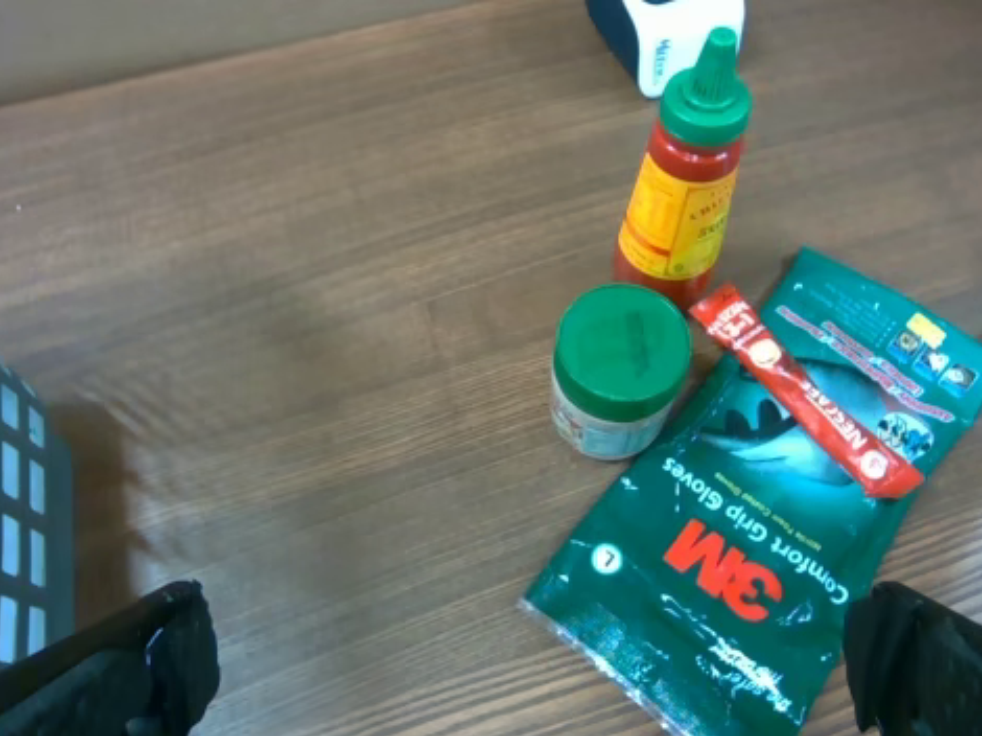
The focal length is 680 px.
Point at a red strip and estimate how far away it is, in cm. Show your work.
Location: (876, 467)
Opposite edges: (706, 299), (904, 495)
Apparent span = √((904 - 706)² + (495 - 299)²) = 279 px
Real span ≈ 15.3 cm
Distance from the camera = focal length × real span / apparent span = 680 × 15.3 / 279 = 37.3 cm
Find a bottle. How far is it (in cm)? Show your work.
Location: (671, 233)
Opposite edges: (647, 150), (735, 178)
Apparent span = √((735 - 647)² + (178 - 150)²) = 92 px
Real span ≈ 4.5 cm
Distance from the camera = focal length × real span / apparent span = 680 × 4.5 / 92 = 33.3 cm
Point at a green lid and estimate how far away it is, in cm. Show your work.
Location: (625, 341)
Opposite edges: (622, 285), (622, 421)
Apparent span = 421 - 285 = 136 px
Real span ≈ 6.8 cm
Distance from the camera = focal length × real span / apparent span = 680 × 6.8 / 136 = 34.0 cm
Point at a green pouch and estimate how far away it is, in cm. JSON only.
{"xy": [698, 584], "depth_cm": 34.2}
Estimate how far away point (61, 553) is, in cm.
34.0
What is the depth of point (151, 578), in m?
0.358
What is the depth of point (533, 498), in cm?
37.8
